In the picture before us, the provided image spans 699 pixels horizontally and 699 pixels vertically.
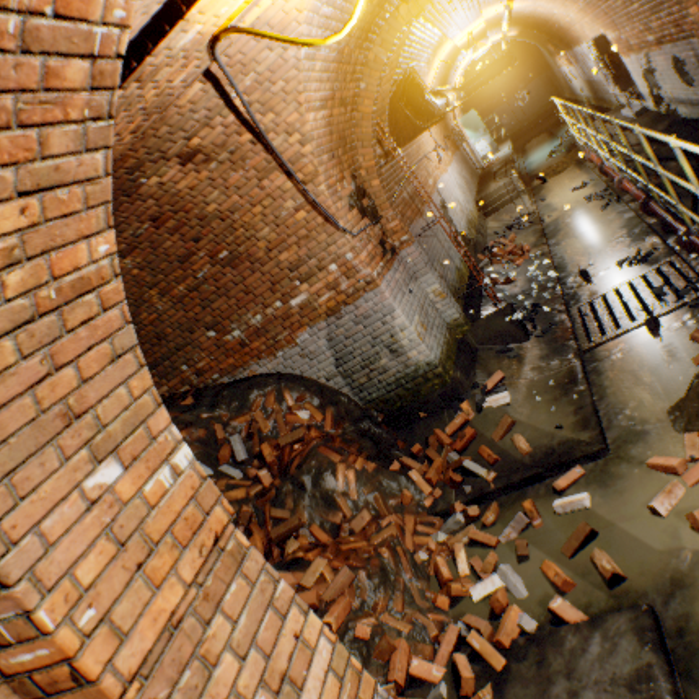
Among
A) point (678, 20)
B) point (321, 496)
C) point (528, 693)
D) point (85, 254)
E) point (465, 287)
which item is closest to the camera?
point (85, 254)

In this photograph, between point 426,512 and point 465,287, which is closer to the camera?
point 426,512

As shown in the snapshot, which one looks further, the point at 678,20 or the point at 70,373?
the point at 678,20

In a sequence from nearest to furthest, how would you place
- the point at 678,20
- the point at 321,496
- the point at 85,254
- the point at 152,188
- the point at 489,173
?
the point at 85,254 → the point at 152,188 → the point at 321,496 → the point at 678,20 → the point at 489,173

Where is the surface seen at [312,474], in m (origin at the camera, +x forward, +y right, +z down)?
(5.84, -0.39, 1.35)

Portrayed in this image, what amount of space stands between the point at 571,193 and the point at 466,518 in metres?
10.7

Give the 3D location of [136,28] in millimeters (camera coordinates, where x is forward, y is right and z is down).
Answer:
(2882, -1199, -1819)

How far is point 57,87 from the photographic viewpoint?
1.24 metres

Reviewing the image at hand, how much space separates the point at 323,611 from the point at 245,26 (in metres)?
4.63

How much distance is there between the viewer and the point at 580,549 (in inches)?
169

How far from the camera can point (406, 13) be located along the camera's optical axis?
19.5 ft

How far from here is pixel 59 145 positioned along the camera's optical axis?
133 cm

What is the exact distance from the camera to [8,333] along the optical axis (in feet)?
4.44

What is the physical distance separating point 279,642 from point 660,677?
8.10ft

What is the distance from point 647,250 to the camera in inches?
305

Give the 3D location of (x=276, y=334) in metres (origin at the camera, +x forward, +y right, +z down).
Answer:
(6.98, -0.95, -0.22)

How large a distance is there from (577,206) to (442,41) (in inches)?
191

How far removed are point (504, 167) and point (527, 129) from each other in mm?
11895

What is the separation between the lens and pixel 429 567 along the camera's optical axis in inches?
207

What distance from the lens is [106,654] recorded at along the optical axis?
60.1 inches

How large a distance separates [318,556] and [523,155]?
22896mm

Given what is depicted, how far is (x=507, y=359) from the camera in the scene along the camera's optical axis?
7.20 meters

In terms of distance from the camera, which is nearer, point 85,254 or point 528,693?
point 85,254
